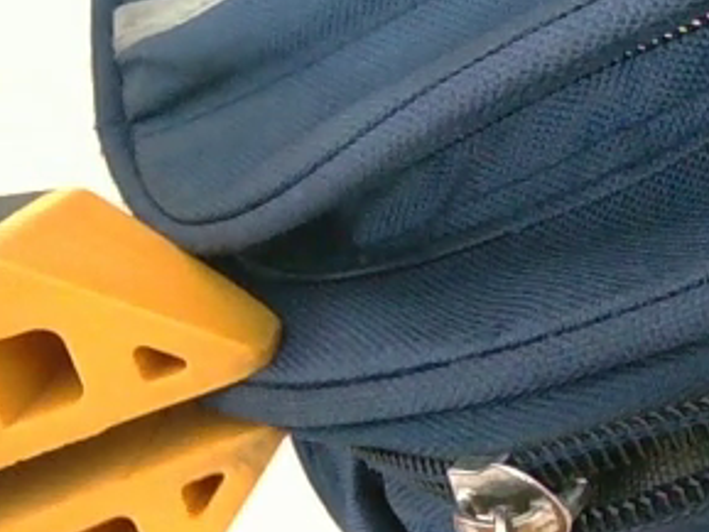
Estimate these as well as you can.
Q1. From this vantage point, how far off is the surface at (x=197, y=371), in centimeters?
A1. 12.2 centimeters.

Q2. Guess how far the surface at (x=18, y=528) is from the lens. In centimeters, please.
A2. 12.3 centimeters.

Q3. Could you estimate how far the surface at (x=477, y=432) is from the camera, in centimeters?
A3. 10.1 centimeters.

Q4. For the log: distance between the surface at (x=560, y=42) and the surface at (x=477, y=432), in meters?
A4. 0.041 meters.

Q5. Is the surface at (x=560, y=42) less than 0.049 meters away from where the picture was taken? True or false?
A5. False.

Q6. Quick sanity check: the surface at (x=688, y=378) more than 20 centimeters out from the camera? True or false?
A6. False.

